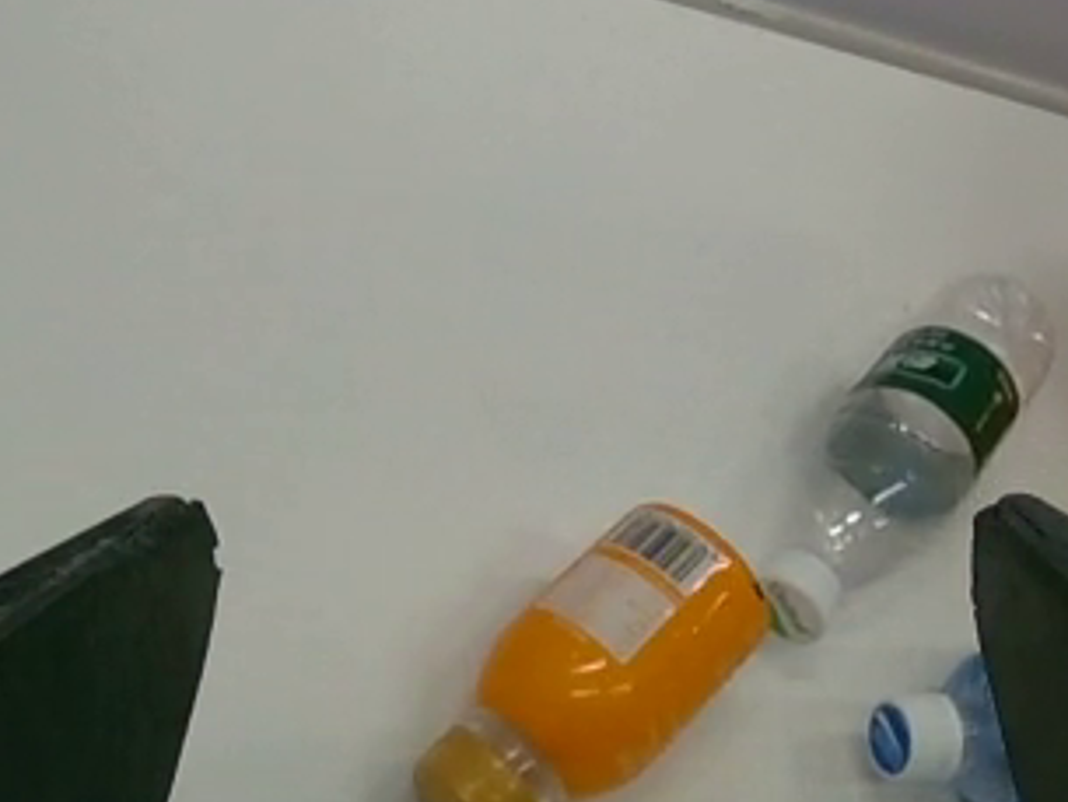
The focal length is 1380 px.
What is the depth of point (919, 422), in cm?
53.9
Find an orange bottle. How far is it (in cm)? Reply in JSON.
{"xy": [632, 639], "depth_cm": 41.4}
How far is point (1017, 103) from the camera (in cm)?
84.1
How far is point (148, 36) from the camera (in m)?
0.563
